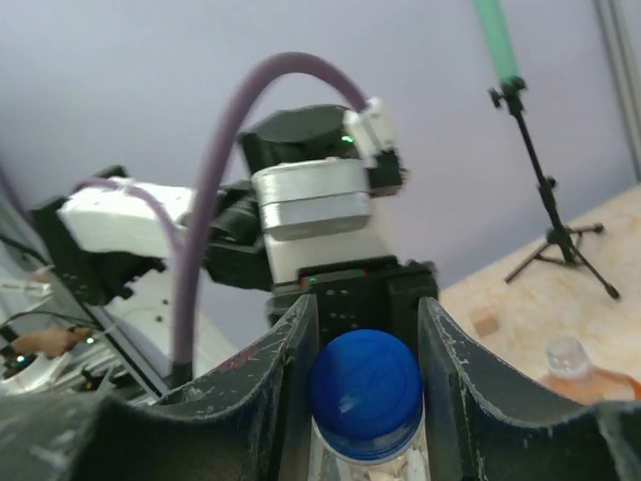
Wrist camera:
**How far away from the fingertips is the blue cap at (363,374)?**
3.6 cm

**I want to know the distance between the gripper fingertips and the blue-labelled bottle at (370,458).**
4.8 cm

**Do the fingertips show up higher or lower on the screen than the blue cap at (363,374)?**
higher

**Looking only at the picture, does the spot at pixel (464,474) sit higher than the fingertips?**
no

